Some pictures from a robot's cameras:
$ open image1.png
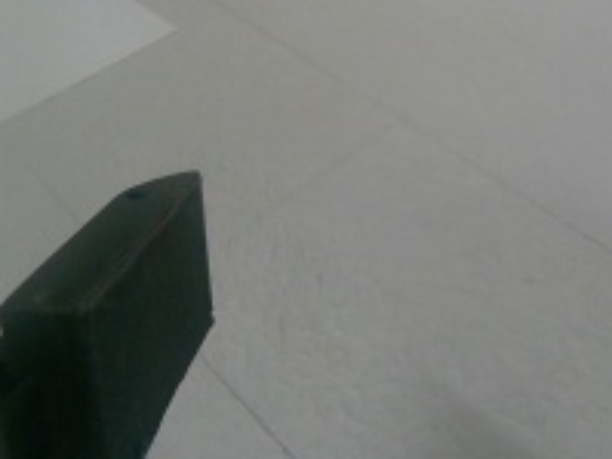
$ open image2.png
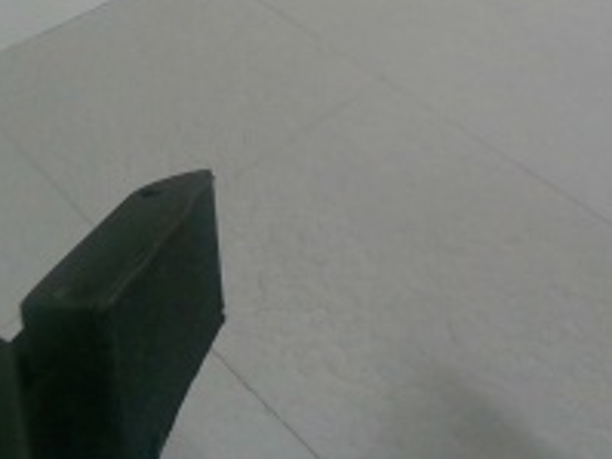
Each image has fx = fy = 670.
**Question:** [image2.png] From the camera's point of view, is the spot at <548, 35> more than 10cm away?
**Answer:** yep

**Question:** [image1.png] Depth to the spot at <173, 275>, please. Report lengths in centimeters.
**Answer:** The camera is separated from the spot at <173, 275> by 9cm.

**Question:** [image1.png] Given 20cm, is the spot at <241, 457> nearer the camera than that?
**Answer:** yep

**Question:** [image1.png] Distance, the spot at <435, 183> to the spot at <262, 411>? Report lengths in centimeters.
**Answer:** The segment joining the spot at <435, 183> and the spot at <262, 411> has a length of 8cm.

